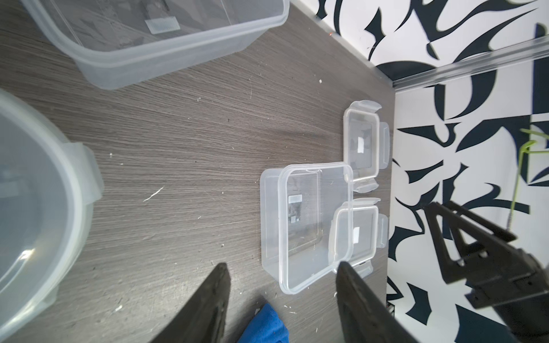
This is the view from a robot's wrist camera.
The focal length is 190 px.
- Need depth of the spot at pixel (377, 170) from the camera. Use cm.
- 57.0cm
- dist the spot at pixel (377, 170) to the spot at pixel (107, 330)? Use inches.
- 24.3in
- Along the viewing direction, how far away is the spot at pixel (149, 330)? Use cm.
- 22.4cm
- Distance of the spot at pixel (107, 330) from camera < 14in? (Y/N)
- Y
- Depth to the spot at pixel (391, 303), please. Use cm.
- 67.3cm
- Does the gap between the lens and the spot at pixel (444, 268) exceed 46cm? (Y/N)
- N
